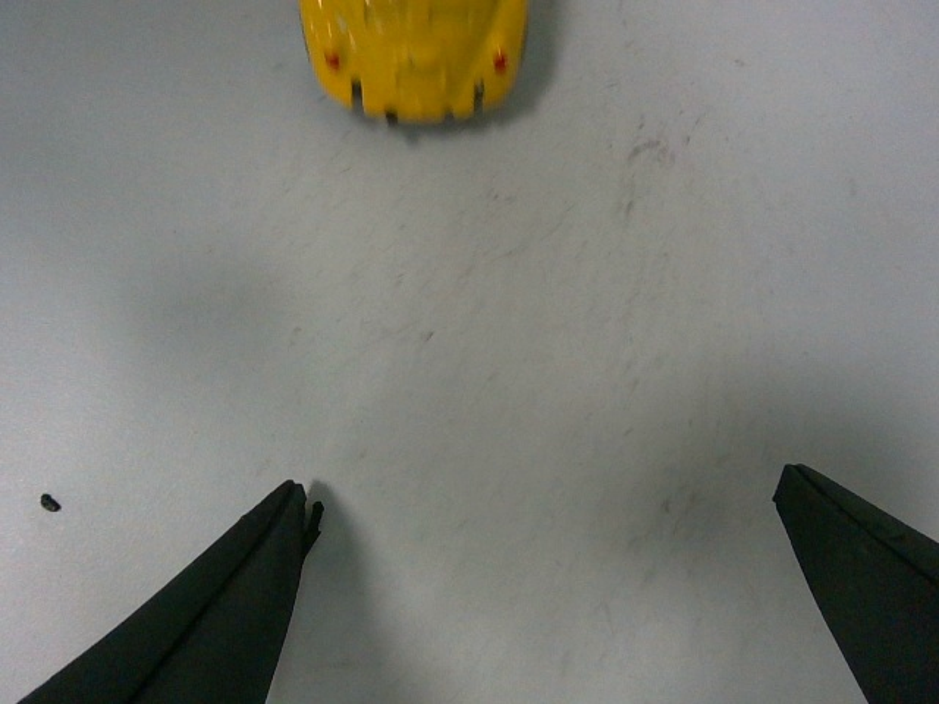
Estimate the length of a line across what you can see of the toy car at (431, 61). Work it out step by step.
True size ≈ 4.1 cm
Opposite edges: (311, 61), (521, 61)
Size in the image = 521 − 311 = 210 px
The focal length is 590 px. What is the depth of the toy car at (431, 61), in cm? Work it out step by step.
Distance = focal length × true size / size in the image = 590 × 4.1 / 210 = 11.5 cm
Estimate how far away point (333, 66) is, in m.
0.111
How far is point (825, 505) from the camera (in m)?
0.088
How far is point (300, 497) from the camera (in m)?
0.097
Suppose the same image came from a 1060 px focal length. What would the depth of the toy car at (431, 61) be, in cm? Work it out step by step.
Distance = focal length × true size / size in the image = 1060 × 4.1 / 210 = 20.7 cm
